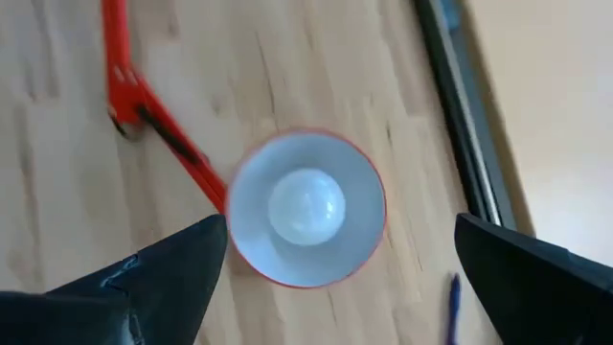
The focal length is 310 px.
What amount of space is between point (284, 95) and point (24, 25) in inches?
11.28

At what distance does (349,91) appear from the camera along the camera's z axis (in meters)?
0.401

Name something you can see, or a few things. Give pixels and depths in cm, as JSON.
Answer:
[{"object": "white lightbulb", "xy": [306, 206], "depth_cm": 22.8}]

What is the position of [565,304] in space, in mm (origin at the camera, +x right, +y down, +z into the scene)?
(53, 27, 64)

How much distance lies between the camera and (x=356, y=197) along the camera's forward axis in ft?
0.778

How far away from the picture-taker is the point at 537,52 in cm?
46.3

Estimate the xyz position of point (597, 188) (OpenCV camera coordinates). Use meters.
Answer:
(0.423, 0.022, 0.454)

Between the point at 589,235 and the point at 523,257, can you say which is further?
the point at 589,235

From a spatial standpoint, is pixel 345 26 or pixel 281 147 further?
pixel 345 26

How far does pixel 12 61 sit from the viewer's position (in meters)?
0.322

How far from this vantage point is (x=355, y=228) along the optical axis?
0.239m

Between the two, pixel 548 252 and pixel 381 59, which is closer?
pixel 548 252

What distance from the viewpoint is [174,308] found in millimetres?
74

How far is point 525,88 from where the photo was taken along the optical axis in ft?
1.470

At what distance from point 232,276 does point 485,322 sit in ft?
1.082

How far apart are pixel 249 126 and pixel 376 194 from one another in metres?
0.194

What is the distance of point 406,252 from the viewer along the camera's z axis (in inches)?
15.32

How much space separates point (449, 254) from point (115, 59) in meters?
0.451
